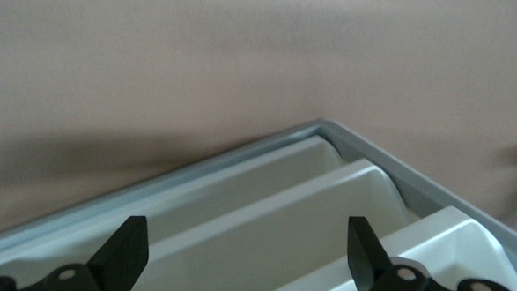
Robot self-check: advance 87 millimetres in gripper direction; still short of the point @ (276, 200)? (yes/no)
no

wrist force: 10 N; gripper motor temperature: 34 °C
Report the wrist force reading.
10 N

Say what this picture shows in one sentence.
Two black gripper fingers are in front of a grey-framed unit with white, drawer-like compartments, against a plain beige background.

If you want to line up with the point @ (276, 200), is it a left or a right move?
right

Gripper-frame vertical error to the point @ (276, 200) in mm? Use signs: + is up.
+4

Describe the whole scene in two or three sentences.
A grey frame holding several white, round-cornered panels that look like drawers or compartments runs across the lower part of the view at an angle. Behind it is a plain beige surface with soft shadows. The black fingers of a gripper reach in from the bottom edge, with nothing visible between them.

